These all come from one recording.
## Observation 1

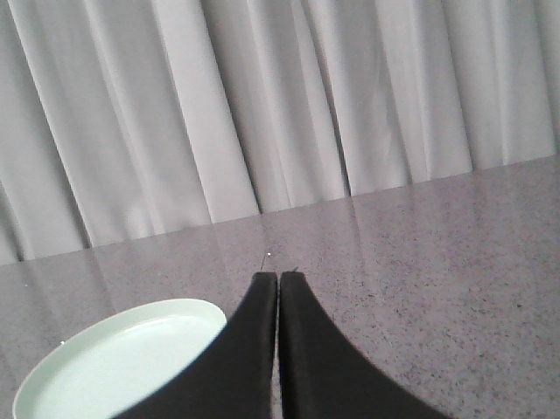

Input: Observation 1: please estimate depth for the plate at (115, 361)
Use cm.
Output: around 41.4 cm
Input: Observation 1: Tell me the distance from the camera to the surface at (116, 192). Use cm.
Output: around 82.1 cm
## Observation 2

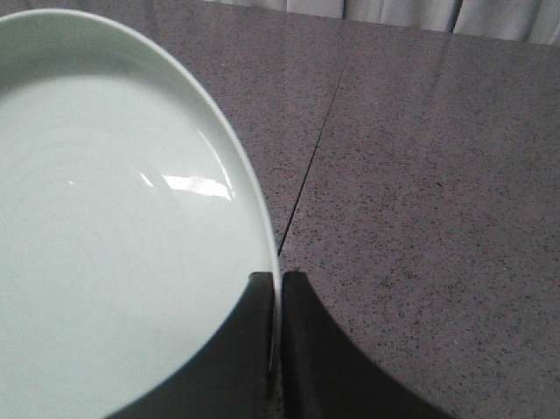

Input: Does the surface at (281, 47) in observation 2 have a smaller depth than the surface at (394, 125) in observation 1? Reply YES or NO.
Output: YES
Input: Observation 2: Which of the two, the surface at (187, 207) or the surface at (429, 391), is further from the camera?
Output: the surface at (429, 391)
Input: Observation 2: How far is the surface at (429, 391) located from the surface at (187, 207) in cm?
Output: around 21.6 cm
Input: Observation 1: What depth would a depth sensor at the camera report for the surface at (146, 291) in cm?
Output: around 56.8 cm
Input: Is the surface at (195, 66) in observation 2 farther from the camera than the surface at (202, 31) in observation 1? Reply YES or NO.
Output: NO
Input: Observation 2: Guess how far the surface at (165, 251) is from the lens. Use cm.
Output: around 14.4 cm
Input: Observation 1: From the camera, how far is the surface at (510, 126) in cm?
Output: around 74.9 cm
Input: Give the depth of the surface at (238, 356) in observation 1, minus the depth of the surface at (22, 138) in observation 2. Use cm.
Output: -7.8 cm
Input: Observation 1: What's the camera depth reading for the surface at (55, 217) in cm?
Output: around 83.1 cm
